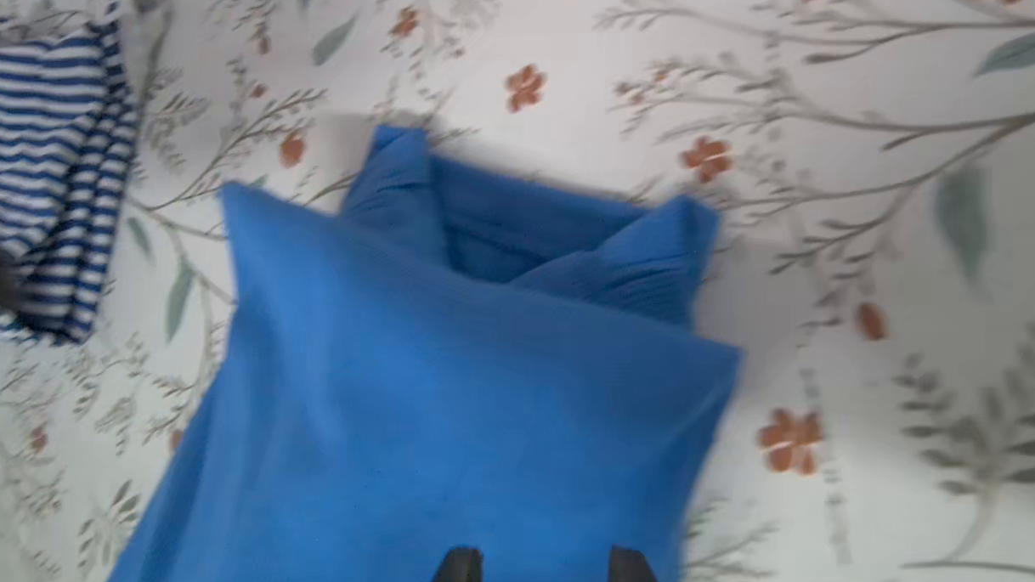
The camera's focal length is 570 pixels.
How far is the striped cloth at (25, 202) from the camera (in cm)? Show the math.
Physical size ~ 16.1 cm
Opposite edges: (17, 337), (36, 40)
Size in the image = sqrt((36 - 17)**2 + (337 - 40)**2) = 298 px
Depth = focal length * physical size / size in the image = 570 * 16.1 / 298 = 30.8 cm
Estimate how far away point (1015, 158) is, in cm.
14.7
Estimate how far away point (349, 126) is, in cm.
24.7
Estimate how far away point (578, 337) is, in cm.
14.1
